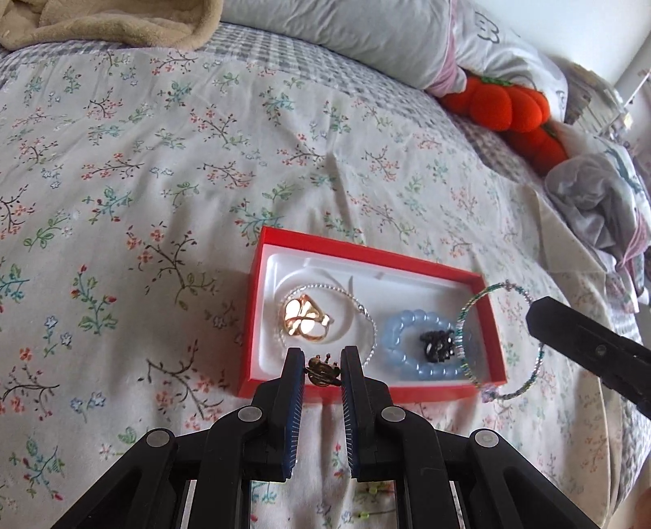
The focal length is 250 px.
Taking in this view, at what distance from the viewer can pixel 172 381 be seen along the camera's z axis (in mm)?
155

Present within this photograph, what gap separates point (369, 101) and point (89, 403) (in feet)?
1.618

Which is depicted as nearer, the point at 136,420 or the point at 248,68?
the point at 136,420

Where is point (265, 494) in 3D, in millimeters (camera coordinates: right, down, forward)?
(-37, 133, 142)

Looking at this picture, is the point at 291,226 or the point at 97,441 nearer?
the point at 97,441

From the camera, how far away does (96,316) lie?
15.1 centimetres

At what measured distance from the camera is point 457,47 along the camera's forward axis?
578mm

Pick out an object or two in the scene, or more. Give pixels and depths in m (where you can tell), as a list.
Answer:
- blue bead bracelet (419, 368)
- thin teal beaded hoop bracelet (501, 338)
- red box (407, 393): 0.165 m
- gold flower clip (303, 315): 0.175 m
- small bronze crab-shaped brooch (322, 370): 0.120 m
- silver chain (362, 309)

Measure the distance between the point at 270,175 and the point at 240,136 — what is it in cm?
8.0

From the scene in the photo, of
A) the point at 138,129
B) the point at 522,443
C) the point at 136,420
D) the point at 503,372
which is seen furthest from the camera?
the point at 138,129

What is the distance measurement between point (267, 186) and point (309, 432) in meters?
0.220

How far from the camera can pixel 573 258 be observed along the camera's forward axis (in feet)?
1.394

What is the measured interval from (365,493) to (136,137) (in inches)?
15.39

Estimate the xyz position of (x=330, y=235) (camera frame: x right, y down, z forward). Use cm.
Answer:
(0.4, -3.4, 26.2)

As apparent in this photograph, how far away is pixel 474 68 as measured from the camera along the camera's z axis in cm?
61.8

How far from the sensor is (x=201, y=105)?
0.305m

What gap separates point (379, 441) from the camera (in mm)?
70

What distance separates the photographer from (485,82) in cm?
61.5
